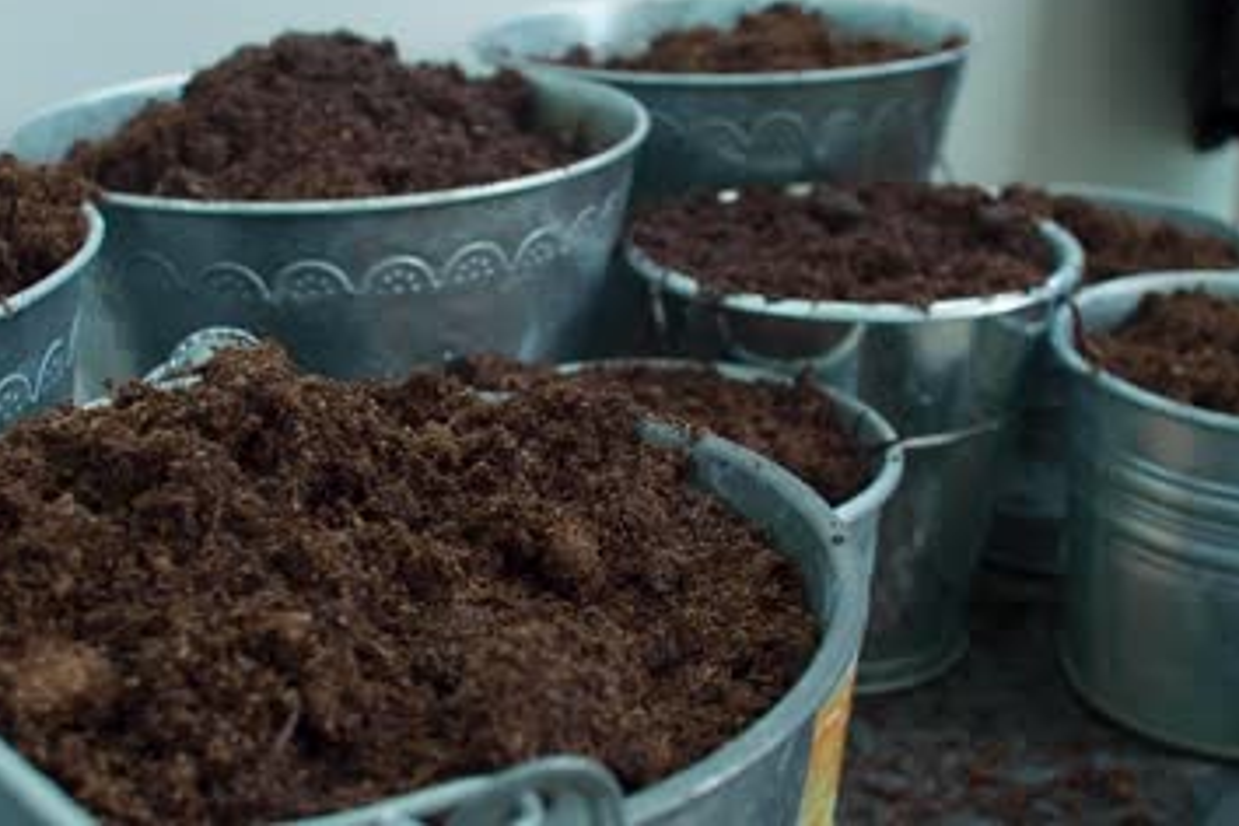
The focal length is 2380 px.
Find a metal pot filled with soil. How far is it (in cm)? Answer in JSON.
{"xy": [351, 208], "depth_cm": 75.7}
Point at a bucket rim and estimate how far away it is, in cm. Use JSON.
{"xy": [873, 313], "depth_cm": 87.2}
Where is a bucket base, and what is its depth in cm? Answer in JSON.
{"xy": [1170, 736], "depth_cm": 92.2}
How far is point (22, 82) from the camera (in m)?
0.862
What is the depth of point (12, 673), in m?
0.571
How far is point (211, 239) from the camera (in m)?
0.767
